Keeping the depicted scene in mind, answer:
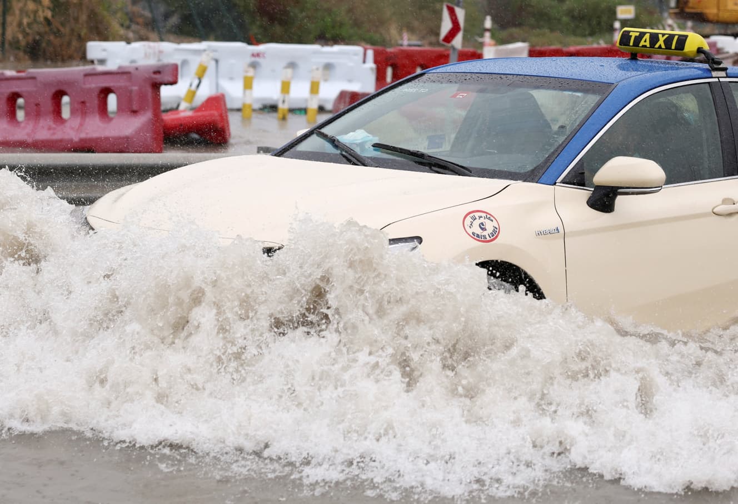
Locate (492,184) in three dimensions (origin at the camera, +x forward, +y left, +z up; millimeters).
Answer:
(4684, -533, 290)

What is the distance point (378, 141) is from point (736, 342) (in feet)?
6.58

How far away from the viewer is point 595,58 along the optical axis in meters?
5.98

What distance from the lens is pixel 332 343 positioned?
4.16 meters

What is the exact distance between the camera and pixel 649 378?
4.37m

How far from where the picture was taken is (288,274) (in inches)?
167

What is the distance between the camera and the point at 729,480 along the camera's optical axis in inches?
147

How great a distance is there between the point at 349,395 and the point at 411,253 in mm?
602

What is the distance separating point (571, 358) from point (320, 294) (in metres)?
1.04

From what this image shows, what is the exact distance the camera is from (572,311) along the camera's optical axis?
4590 millimetres

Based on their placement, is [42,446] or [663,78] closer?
[42,446]

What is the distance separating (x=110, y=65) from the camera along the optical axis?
69.3ft

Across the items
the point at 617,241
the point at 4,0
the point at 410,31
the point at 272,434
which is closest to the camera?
the point at 272,434

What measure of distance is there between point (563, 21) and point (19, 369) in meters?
45.6

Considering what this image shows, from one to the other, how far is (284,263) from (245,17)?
35582 mm

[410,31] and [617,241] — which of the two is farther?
[410,31]

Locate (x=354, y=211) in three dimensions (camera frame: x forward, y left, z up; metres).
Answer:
(4.38, 0.06, 0.16)

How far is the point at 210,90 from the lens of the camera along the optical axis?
2050 cm

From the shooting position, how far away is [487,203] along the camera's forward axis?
14.8 ft

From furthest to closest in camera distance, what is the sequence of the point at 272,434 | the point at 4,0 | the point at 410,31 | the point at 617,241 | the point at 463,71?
the point at 410,31, the point at 4,0, the point at 463,71, the point at 617,241, the point at 272,434

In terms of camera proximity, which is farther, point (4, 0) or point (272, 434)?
point (4, 0)

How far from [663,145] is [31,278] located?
3078mm

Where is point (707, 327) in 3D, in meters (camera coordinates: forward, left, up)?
(5.27, -1.64, -0.37)
